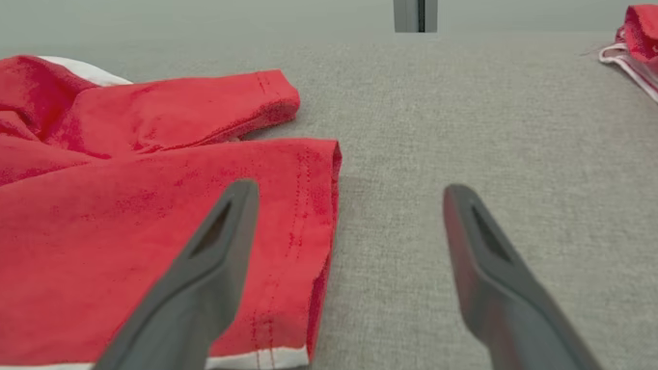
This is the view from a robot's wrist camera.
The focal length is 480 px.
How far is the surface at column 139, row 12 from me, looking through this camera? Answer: 0.820 m.
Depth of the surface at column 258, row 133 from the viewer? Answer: 0.285 m.
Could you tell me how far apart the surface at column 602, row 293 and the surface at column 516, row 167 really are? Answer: 0.079 m.
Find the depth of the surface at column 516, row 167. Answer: 0.237 m.
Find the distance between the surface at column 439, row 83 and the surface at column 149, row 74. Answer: 0.231 m.
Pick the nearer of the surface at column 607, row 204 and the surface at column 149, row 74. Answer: The surface at column 607, row 204.
